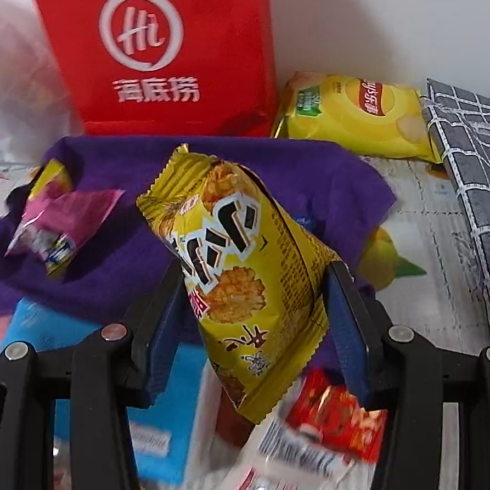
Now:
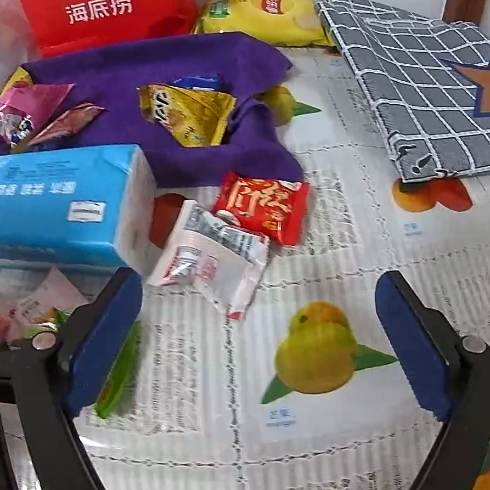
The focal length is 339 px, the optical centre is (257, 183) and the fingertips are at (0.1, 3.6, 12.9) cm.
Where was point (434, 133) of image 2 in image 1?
out of view
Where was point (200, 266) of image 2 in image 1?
out of view
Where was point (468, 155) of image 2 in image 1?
out of view
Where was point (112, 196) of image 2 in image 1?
[180, 427]
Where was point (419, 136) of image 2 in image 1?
out of view
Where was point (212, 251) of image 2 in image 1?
[289, 476]
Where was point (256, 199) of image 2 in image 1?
[346, 416]
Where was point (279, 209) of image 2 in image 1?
[369, 430]
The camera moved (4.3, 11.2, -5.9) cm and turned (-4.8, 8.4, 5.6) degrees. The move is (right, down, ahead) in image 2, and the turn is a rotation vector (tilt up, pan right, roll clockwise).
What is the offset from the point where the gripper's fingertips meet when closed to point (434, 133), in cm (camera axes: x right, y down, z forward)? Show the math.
Match in image 1: out of view, so can't triangulate
Estimated depth ≈ 27.8 cm
Right of the camera ≈ 16.2 cm
Down from the camera ≈ -4.5 cm
Offset = (right, down, depth) - fingertips = (16.2, -4.5, 27.8) - (0.1, 3.6, 12.9) = (16.1, -8.1, 14.9) cm
Is that point where the fingertips would close? no
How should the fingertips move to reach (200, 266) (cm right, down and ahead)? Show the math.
Match in image 1: out of view, so can't triangulate
Estimated depth ≈ 20.6 cm
Right of the camera ≈ -3.6 cm
Down from the camera ≈ 5.2 cm
Offset = (right, down, depth) - fingertips = (-3.6, 5.2, 20.6) - (0.1, 3.6, 12.9) = (-3.7, 1.6, 7.7) cm
Is that point where the fingertips would close? no
